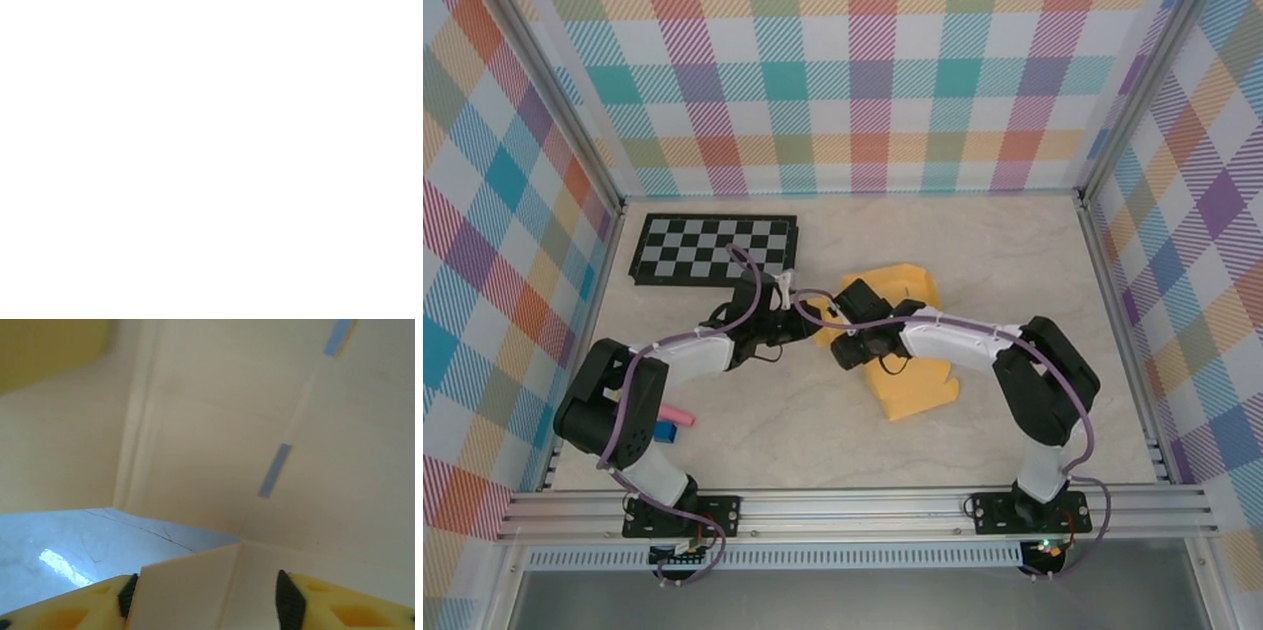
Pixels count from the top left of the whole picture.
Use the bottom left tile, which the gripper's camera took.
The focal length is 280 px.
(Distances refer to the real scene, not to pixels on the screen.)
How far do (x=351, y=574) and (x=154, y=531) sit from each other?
0.307 ft

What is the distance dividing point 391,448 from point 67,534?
0.152 m

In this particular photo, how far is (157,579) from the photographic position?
0.081 meters

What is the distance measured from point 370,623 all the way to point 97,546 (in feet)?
0.391

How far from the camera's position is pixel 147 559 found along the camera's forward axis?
0.139 m

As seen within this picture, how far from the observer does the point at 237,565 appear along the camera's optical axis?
11.6 centimetres

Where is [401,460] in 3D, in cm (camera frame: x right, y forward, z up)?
(7.8, 11.4, 0.5)

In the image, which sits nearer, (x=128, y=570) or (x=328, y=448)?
(x=328, y=448)

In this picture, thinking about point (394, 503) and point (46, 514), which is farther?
point (46, 514)

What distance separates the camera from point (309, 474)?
4.36 inches

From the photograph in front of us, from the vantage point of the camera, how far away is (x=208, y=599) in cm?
10.5

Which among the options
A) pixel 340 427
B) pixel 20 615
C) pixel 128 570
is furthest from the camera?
pixel 128 570

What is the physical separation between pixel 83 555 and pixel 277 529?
0.312ft

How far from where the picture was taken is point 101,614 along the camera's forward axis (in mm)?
64

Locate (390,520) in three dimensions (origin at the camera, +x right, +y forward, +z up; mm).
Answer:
(77, 119, -20)

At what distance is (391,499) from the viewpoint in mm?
117

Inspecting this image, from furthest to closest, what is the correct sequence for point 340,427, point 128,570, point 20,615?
point 128,570, point 340,427, point 20,615

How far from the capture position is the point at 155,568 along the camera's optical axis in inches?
3.13

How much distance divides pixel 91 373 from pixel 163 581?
6.0 centimetres

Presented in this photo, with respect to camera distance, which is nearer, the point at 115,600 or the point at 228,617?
the point at 115,600

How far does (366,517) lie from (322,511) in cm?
2.0

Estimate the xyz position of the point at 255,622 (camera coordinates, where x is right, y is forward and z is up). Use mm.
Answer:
(21, 123, -65)

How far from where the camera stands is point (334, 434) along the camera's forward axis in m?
0.108
